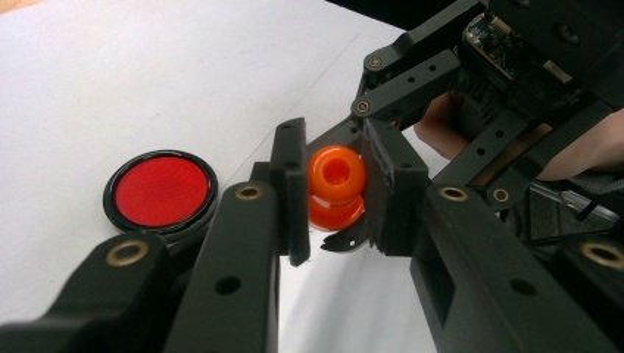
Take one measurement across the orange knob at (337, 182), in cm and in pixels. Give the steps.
Real size: about 2.9 cm
Edges: (337, 146), (337, 230)
Size in pixels = 230 - 146 = 84 px
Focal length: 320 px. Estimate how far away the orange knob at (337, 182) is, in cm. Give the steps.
Distance = focal length * real size / size in pixels = 320 * 2.9 / 84 = 11.0 cm
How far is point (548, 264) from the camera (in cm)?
6.4
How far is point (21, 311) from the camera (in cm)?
16.0
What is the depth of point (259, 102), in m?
0.296
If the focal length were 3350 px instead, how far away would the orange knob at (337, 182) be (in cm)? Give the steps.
Distance = focal length * real size / size in pixels = 3350 * 2.9 / 84 = 115.7 cm
